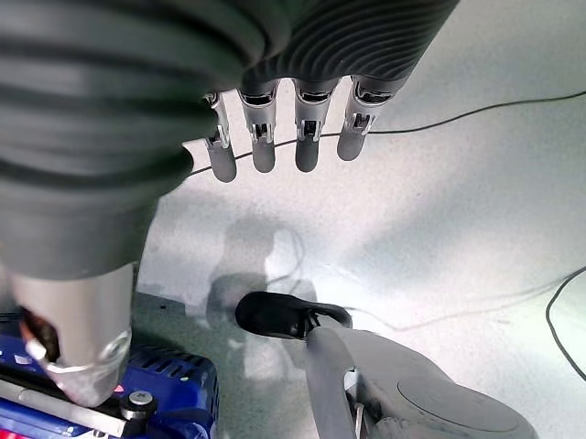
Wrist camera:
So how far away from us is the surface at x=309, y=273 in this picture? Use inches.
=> That's 21.0 inches.
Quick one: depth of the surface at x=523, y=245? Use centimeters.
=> Maybe 55.6 centimeters.
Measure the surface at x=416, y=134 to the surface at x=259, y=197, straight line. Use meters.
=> 0.327 meters
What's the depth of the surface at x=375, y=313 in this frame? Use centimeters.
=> Looks like 53.7 centimeters.
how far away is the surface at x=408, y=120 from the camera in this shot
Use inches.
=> Maybe 22.0 inches.
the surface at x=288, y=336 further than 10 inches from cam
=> Yes.
